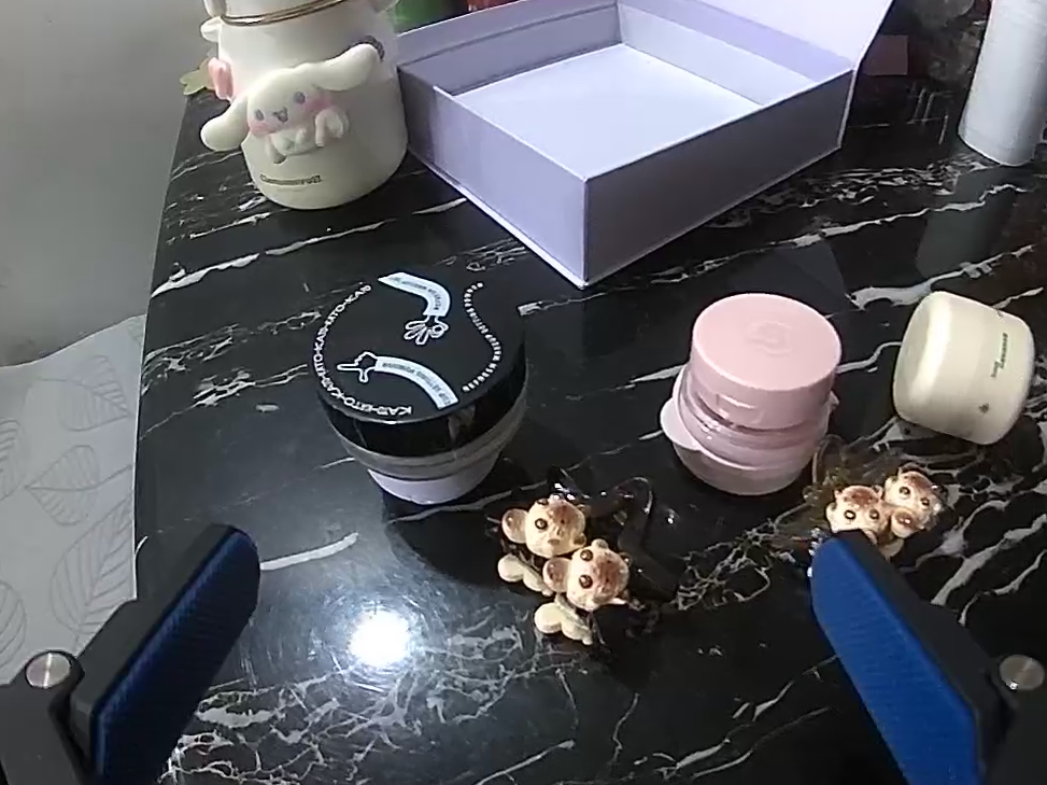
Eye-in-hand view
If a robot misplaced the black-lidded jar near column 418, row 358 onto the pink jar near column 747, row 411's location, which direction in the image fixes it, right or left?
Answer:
left
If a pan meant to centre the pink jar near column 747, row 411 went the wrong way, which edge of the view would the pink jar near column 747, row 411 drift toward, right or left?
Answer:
right
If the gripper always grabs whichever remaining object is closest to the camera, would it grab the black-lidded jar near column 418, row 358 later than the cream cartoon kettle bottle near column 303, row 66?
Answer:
no
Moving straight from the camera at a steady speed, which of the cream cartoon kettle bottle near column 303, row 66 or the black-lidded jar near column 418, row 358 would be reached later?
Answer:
the cream cartoon kettle bottle
